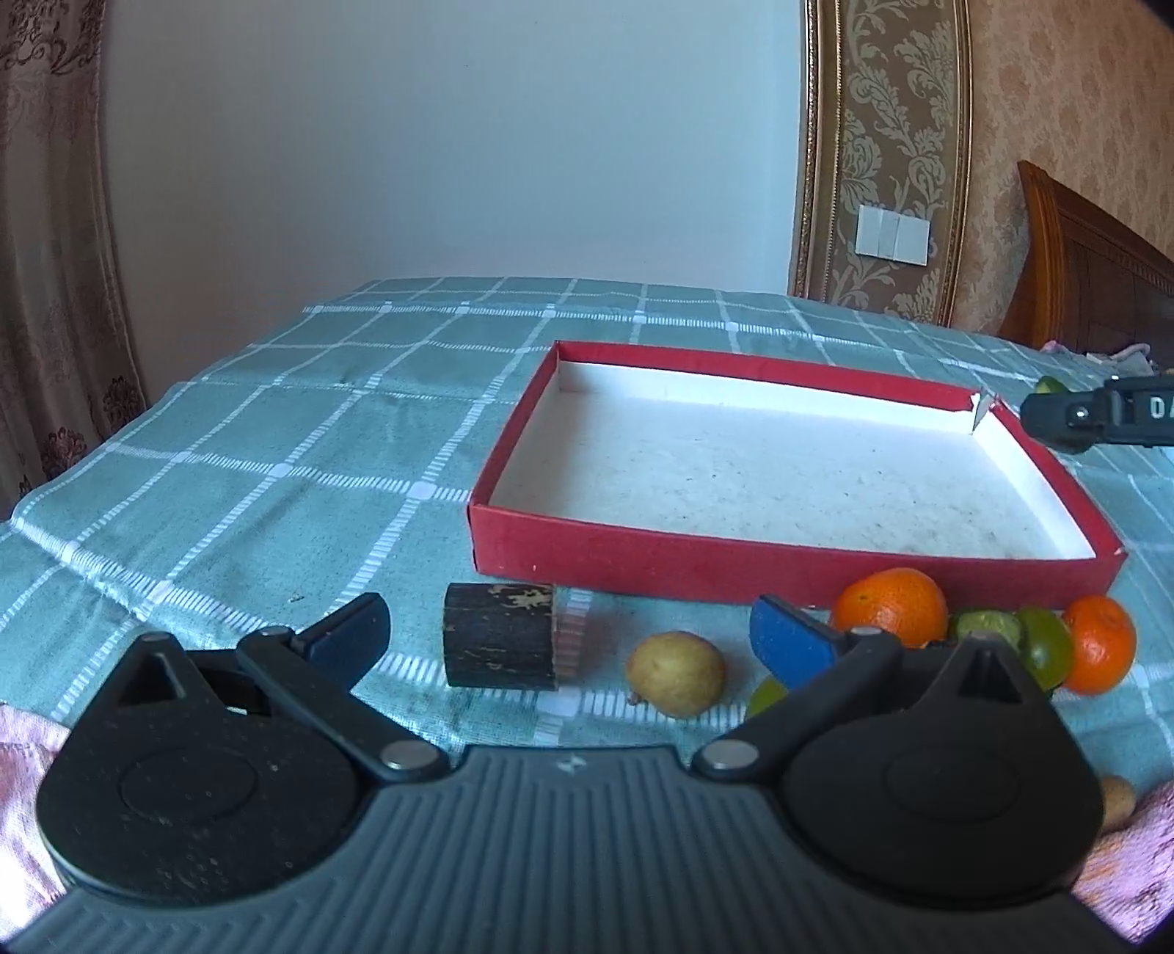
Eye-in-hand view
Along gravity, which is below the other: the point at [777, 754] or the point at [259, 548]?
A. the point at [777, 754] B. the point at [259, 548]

B

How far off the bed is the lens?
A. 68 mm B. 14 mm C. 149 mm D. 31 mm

C

